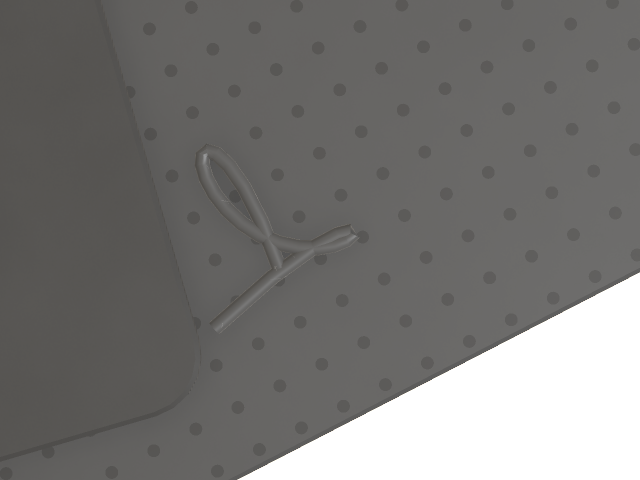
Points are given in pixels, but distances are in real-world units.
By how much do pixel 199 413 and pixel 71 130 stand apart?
0.129m

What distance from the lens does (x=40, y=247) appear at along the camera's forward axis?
651 millimetres

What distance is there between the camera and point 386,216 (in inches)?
26.03

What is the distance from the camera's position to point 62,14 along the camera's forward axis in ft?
2.140

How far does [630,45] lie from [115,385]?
0.257 meters

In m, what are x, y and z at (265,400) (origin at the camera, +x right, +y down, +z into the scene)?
(-0.023, 0.067, 0.660)

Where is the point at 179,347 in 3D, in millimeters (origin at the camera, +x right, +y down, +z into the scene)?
(-58, 44, 651)

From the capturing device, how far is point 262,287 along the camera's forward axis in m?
0.655

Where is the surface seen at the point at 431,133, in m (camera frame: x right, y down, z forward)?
(0.047, -0.045, 0.662)

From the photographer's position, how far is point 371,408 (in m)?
0.661

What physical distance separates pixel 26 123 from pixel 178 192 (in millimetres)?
68

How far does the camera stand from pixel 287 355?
0.660m

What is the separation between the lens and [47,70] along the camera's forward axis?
65.2cm

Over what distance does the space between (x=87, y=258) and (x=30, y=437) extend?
77 mm

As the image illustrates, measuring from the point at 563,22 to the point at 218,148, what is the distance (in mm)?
154

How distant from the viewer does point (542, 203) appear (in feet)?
2.169

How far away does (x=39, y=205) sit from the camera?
651 millimetres

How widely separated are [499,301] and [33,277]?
0.193 m
